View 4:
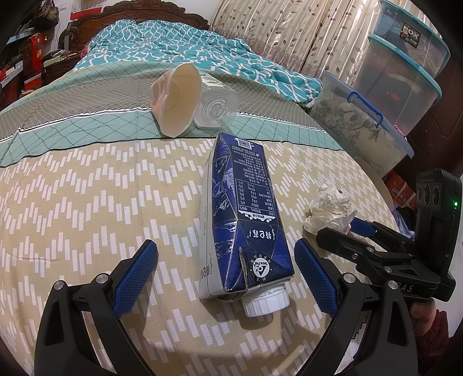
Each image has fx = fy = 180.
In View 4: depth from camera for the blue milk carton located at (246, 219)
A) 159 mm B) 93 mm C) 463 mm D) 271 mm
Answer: B) 93 mm
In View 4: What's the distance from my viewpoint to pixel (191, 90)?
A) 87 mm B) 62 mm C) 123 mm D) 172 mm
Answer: D) 172 mm
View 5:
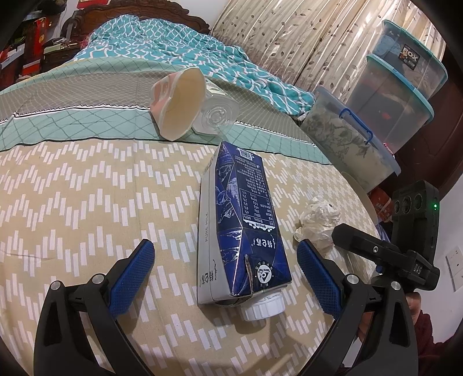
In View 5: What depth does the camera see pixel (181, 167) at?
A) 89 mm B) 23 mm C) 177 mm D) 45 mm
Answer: C) 177 mm
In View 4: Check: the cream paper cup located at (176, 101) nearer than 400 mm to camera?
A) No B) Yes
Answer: B) Yes
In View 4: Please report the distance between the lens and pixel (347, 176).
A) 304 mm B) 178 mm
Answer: A) 304 mm
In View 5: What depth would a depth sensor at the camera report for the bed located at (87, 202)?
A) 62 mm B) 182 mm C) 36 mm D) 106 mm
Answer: D) 106 mm
